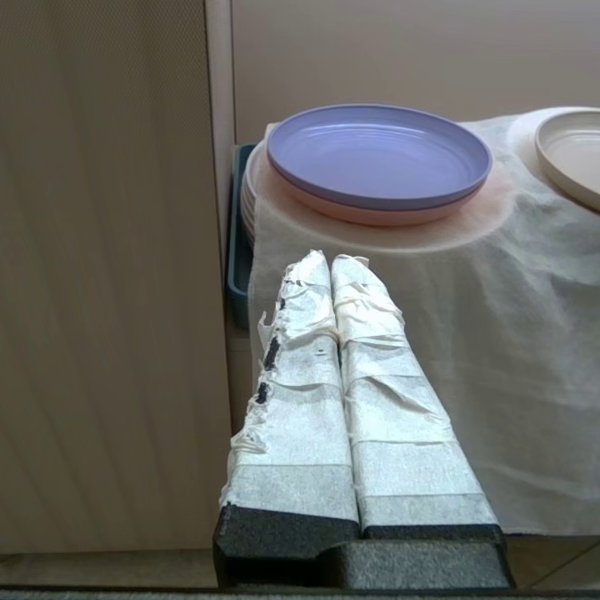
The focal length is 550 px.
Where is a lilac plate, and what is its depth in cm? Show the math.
Position in the image: (377, 157)
Edges: (268, 148), (491, 166)
Span in pixels = sqrt((491 - 268)^2 + (166 - 148)^2) = 224 px
Real span: about 19.8 cm
Depth = focal length * real span / span in pixels = 550 * 19.8 / 224 = 48.6 cm
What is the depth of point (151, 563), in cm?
68.7
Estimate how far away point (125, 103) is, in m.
0.29
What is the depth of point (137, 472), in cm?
55.1
